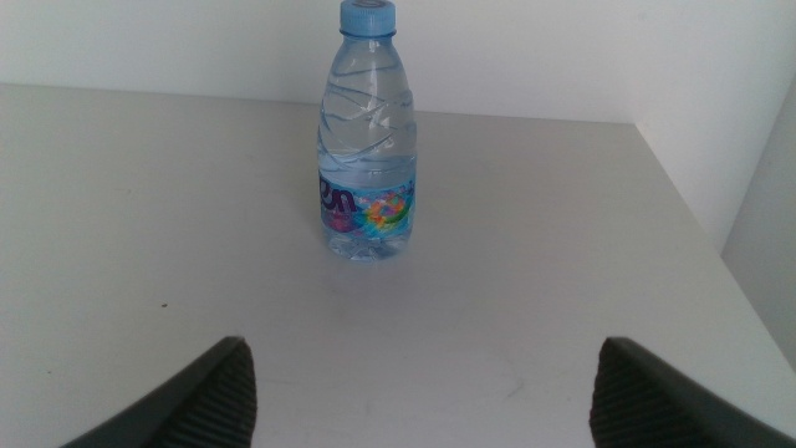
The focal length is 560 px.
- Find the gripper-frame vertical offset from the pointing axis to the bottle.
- up: 1.1 centimetres
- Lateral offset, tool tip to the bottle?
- left: 2.6 centimetres
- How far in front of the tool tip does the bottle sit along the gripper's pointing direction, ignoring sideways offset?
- approximately 23.6 centimetres
